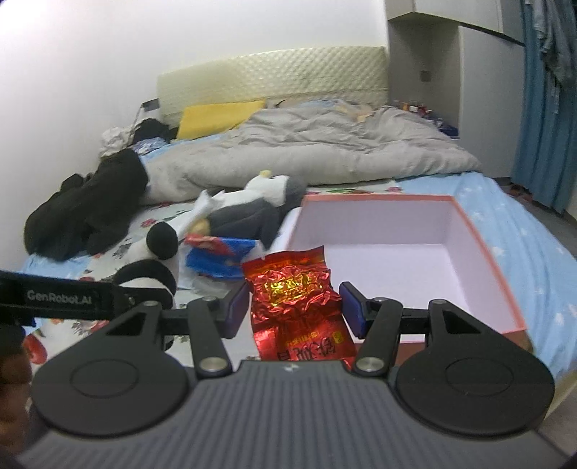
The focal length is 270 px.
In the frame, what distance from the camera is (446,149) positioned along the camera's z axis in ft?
2.893

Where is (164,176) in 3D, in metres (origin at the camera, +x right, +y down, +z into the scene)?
(-0.452, -0.175, 0.865)

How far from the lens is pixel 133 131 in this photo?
173.0cm

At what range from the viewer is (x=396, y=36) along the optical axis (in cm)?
157.2

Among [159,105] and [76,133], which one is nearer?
[76,133]

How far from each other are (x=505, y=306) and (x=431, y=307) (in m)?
0.266

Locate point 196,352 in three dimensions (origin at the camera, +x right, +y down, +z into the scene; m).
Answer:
(-0.027, 0.036, 0.066)

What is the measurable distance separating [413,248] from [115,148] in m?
2.038

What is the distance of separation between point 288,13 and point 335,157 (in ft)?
5.303

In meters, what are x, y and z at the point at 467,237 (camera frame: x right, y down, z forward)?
(0.298, 0.021, 0.383)

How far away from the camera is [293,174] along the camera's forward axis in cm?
78.5

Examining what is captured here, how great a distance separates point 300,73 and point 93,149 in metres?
1.666

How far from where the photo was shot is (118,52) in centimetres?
158.6

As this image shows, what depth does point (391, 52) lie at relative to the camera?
1652mm

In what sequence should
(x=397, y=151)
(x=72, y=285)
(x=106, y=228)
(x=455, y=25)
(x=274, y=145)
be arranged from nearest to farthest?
(x=72, y=285), (x=106, y=228), (x=397, y=151), (x=274, y=145), (x=455, y=25)

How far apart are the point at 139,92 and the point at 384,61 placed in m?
2.017

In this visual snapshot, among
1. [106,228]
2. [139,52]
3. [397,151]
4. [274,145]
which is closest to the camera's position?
[106,228]

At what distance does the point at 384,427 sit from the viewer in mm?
40

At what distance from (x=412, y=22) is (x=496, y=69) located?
2.348 ft

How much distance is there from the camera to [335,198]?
0.520 m

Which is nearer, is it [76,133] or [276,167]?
[276,167]

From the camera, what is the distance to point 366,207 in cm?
51.3
